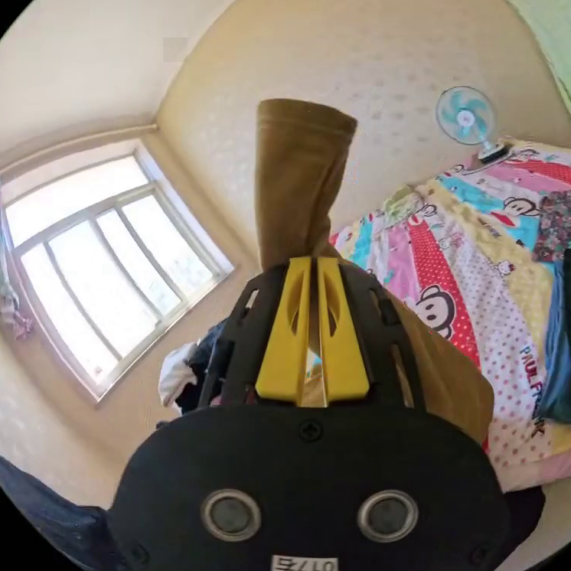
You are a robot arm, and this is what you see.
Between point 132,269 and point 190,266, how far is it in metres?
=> 0.6 meters
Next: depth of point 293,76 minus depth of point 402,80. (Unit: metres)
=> 0.3 meters
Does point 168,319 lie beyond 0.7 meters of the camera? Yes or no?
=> yes
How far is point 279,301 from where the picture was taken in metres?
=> 0.1 meters
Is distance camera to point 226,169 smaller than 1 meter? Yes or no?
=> no
